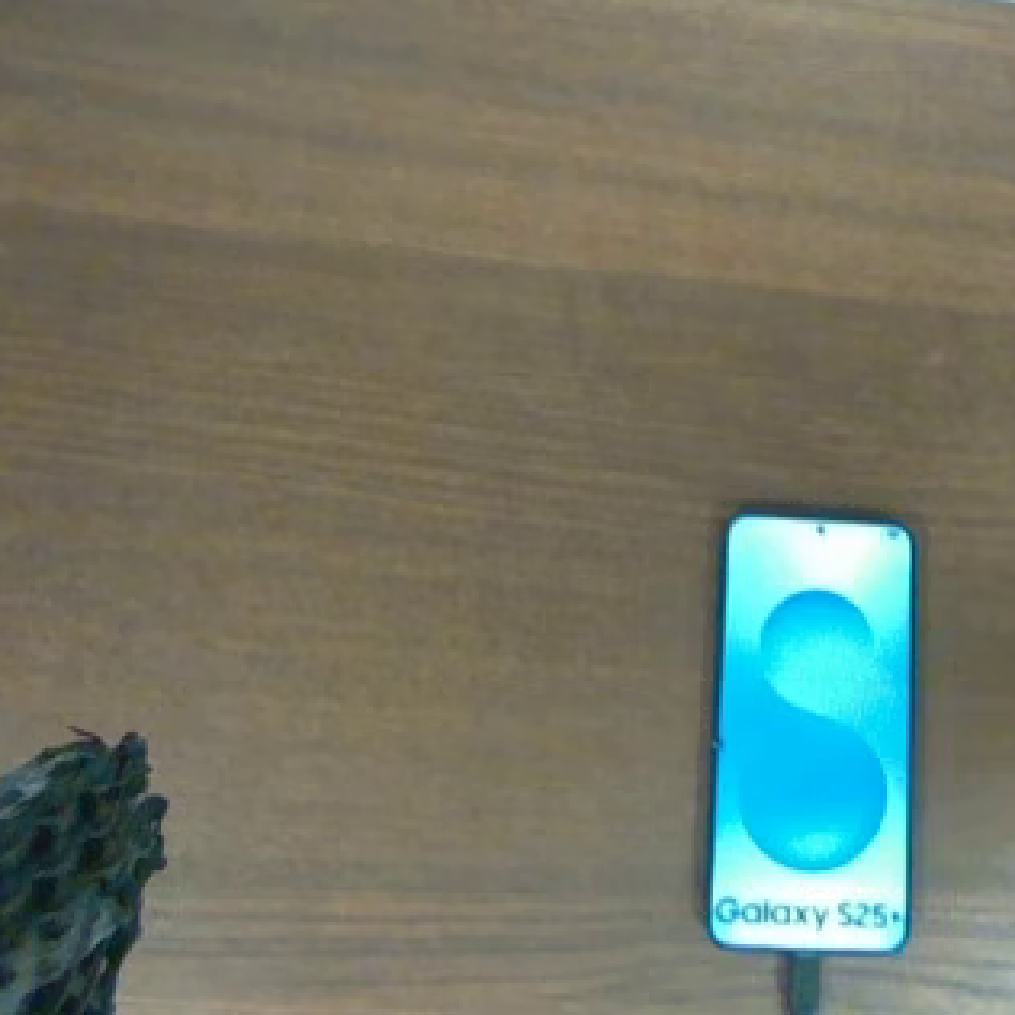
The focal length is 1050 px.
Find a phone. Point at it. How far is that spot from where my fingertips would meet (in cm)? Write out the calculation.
Where the fingertips would meet: pixel (641, 808), depth ~ 9.5 cm
Phone: pixel (811, 881), depth ~ 38.0 cm
Forward = object depth - fingertip depth = 38.0 - 9.5 = 28.5 cm
Right of the fingertips ~ 5.9 cm
Down from the fingertips ~ 12.8 cm
Distance = sqrt(forward**2 + right**2 + down**2) = sqrt(28.5**2 + 5.9**2 + 12.8**2) = 31.8 cm
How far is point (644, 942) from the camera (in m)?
0.379
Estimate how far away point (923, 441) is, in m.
0.426
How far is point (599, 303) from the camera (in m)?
0.423
